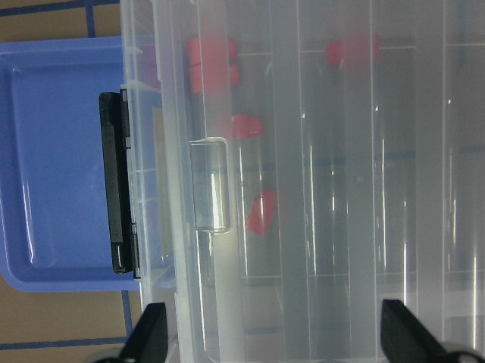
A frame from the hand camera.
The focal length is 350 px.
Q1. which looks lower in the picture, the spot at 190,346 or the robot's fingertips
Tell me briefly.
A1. In the picture, the spot at 190,346 appears lower than the robot's fingertips.

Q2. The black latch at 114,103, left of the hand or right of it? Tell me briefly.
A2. The black latch at 114,103? left.

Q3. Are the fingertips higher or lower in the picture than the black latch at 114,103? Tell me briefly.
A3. In the picture, the fingertips appear lower than the black latch at 114,103.

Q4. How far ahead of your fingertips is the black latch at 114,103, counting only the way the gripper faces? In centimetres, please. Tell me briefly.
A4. 17.4 cm or so.

